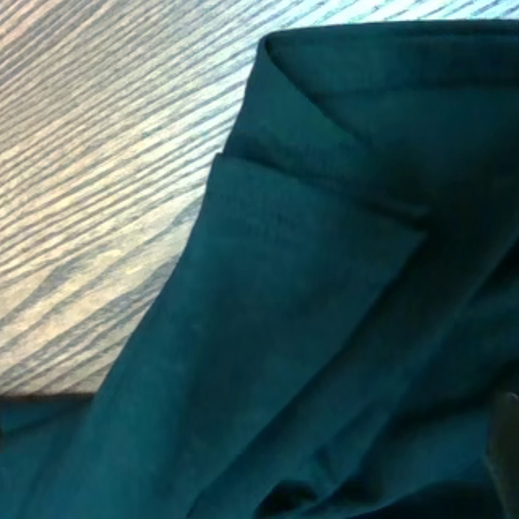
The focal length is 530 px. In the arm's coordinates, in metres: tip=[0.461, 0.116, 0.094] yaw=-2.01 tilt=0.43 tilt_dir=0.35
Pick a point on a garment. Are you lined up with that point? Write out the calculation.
Garment: pixel (479, 232)
Spot straight below the gripper: (325, 295)
Gap right in the picture ≈ 0.048 m
Gap up in the picture ≈ 0.024 m
Picture right, in the arm's axes = (cos(yaw), sin(yaw)) = (cos(-2.01), sin(-2.01)) = (-0.425, -0.905)
Picture up, in the arm's axes = (-sin(yaw), cos(yaw)) = (0.905, -0.425)
Move = gap right × picture right + gap up × picture up = 0.048 × (-0.425, -0.905) + 0.024 × (0.905, -0.425) = (0.001, -0.054) m
New position = tip + move = (0.461, 0.116) + (0.001, -0.054) = (0.462, 0.062) m
Length of the move = √(0.001² + (-0.054)²) = 0.054 m
Lined up (within 0.02 m)? 0.054 ≥ 0.02, so no
